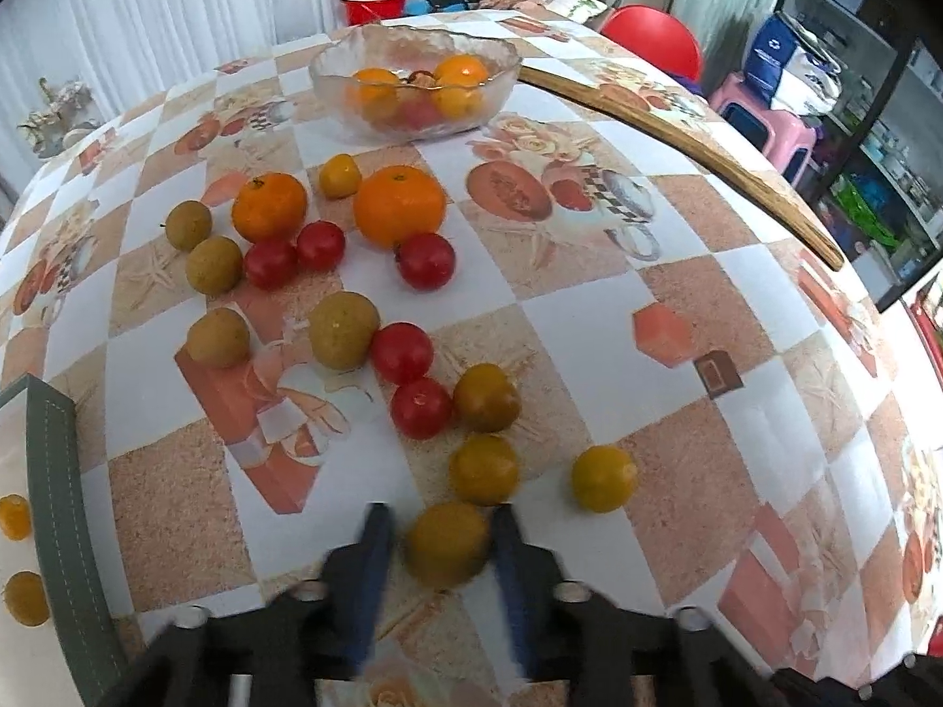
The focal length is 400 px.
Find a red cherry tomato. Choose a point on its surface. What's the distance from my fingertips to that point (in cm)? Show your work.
Where the fingertips would meet: at (441, 516), depth: about 13.1 cm
Red cherry tomato: at (421, 406), depth: about 12.3 cm
Forward = object depth - fingertip depth = 12.3 - 13.1 = -0.8 cm
Right of the fingertips: about -0.6 cm
Down from the fingertips: about -3.7 cm
Straight-line distance = sqrt(forward^2 + right^2 + down^2) = sqrt((-0.8)^2 + (-0.6)^2 + (-3.7)^2) = 3.8 cm
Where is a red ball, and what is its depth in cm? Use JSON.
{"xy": [268, 264], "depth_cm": 14.7}
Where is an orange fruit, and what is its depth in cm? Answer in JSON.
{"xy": [268, 205], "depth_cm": 14.8}
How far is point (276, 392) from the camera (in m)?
0.14
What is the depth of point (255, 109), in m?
0.23
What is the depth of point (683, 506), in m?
0.13
